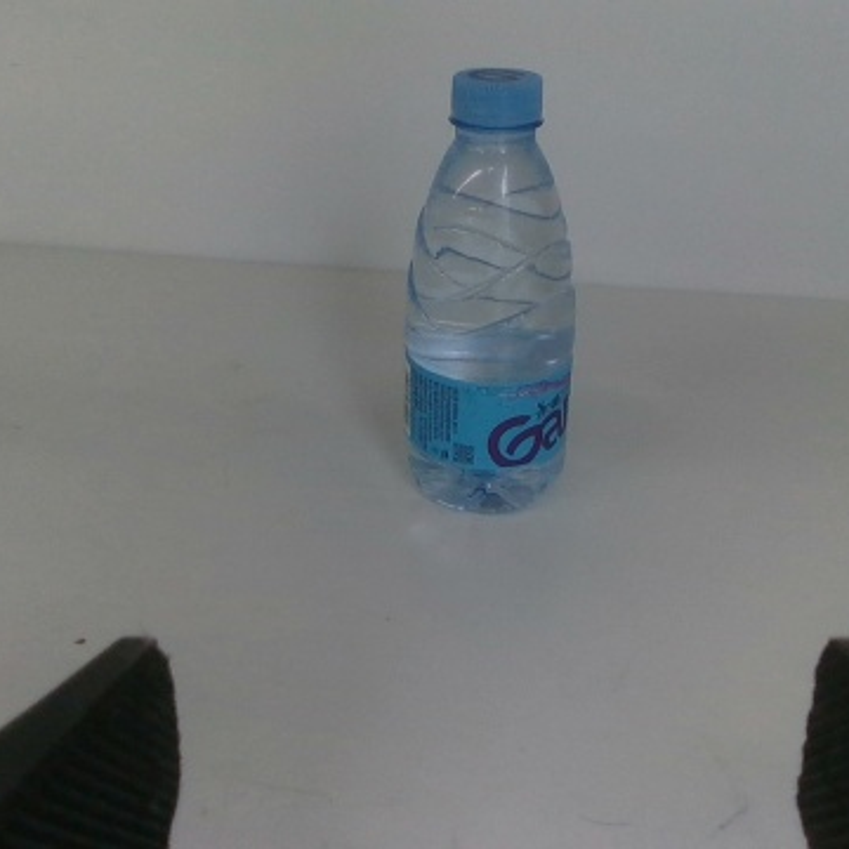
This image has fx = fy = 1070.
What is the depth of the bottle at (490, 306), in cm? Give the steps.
Actual size ≈ 16.6 cm
Endpoints: (490, 69), (490, 512)
Apparent size = 512 − 69 = 443 px
Distance = focal length × actual size ÷ apparent size = 1070 × 16.6 ÷ 443 = 40.1 cm
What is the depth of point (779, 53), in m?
0.561
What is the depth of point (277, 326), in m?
0.575
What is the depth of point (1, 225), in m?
0.670
